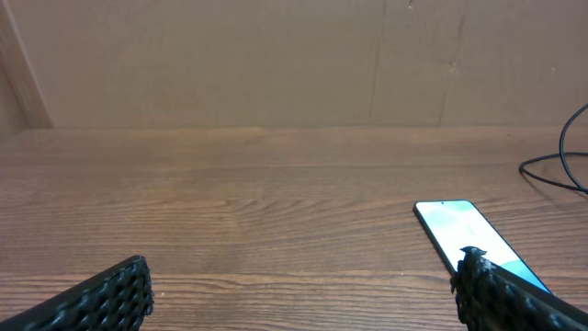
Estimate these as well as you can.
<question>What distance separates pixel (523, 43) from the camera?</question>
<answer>Around 544 millimetres.</answer>
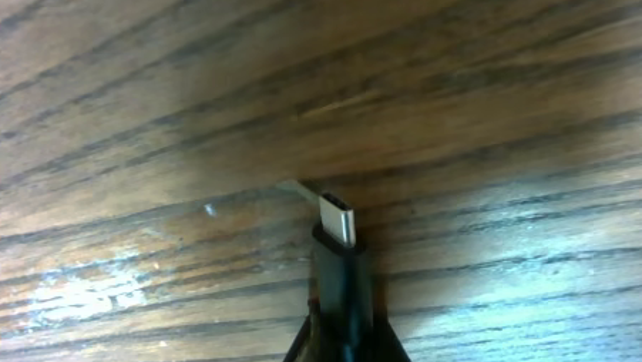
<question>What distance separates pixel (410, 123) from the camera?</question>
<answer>Around 72 millimetres.</answer>
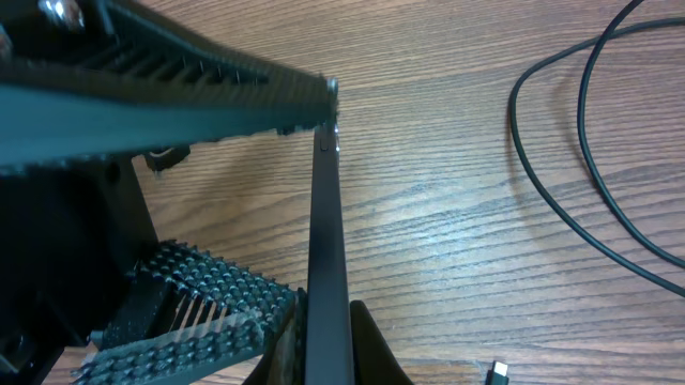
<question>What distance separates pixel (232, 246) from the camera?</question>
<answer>Around 289 millimetres.</answer>
